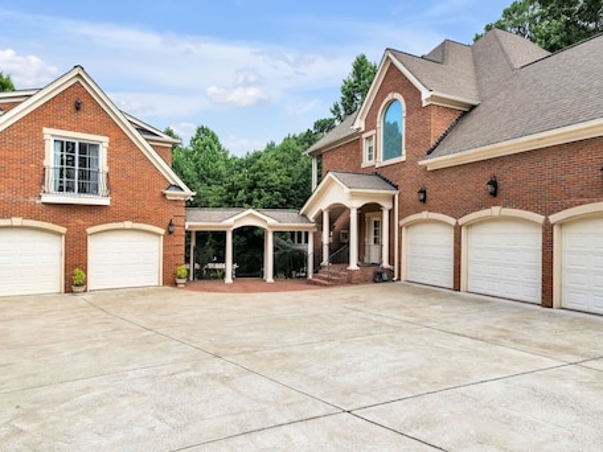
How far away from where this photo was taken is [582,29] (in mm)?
22141

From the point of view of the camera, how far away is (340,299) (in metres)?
11.8

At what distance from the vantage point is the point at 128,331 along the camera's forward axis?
816 cm

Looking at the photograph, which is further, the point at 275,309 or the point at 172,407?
the point at 275,309

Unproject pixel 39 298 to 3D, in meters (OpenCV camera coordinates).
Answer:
(-7.47, 2.05, 12.25)

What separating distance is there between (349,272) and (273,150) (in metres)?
29.8

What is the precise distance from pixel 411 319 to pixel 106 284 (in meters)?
9.92

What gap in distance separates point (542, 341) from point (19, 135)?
46.9ft

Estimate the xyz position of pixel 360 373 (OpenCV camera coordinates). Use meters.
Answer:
(0.76, 1.89, 5.46)

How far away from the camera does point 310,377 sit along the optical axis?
5310 mm

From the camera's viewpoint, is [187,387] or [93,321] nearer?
[187,387]

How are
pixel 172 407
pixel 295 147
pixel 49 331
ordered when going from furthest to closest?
pixel 295 147, pixel 49 331, pixel 172 407

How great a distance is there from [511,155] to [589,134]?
2161mm

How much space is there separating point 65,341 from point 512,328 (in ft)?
26.9

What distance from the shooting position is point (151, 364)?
235 inches

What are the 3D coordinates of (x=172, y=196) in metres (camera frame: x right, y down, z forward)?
(-4.52, -1.05, 14.94)

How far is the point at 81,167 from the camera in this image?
1364cm

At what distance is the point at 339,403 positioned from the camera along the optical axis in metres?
4.43

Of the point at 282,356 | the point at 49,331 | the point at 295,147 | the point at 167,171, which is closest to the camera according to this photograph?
the point at 282,356

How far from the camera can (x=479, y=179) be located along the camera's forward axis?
12.3 meters

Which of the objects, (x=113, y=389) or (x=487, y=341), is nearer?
(x=113, y=389)

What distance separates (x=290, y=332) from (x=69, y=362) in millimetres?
3562

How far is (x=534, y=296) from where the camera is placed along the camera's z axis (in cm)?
1076
